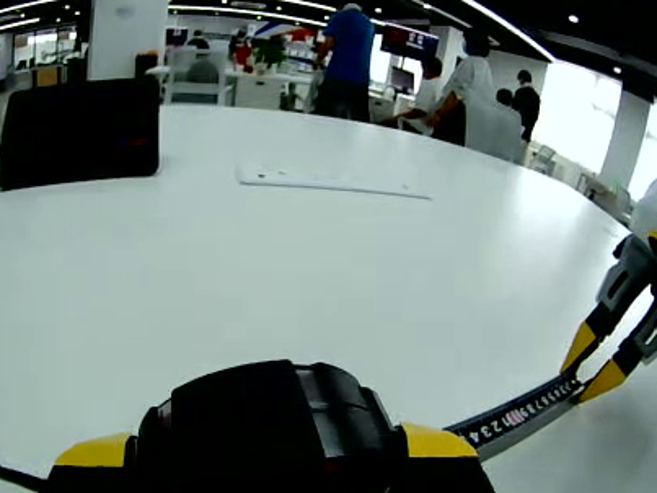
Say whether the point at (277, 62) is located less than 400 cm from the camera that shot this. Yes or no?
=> Yes.
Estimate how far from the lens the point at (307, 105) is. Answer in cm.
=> 311.2 cm.
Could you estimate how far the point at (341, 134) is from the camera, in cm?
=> 80.6 cm.
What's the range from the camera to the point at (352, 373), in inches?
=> 7.8 in.
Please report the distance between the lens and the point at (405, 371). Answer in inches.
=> 8.2 in.
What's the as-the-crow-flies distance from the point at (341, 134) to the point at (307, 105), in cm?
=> 255.3 cm.
